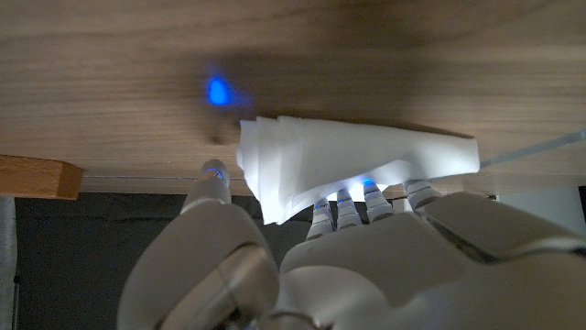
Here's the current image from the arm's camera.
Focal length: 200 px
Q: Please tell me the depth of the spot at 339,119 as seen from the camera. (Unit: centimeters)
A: 10.5 centimeters
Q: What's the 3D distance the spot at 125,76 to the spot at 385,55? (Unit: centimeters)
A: 9.9 centimeters
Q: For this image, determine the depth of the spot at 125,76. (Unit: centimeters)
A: 8.2 centimeters
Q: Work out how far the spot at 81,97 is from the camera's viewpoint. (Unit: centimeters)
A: 9.8 centimeters
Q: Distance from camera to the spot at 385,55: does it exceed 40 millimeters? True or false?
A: true
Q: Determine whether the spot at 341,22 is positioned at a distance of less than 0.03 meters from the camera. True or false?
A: false
